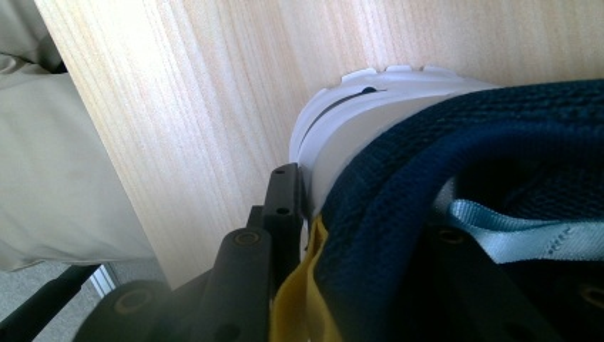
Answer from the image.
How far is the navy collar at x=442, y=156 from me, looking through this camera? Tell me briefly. Looks like 6.9 cm.
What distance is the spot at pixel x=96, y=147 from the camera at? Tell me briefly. The camera is 25.3 cm from the spot at pixel x=96, y=147.
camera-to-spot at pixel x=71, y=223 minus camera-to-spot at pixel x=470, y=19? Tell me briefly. 14.0 cm behind.
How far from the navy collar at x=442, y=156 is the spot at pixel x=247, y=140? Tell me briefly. I get 9.6 cm.
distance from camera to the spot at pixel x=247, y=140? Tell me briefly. 14.6 cm.
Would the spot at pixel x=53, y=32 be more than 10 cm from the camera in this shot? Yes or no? yes
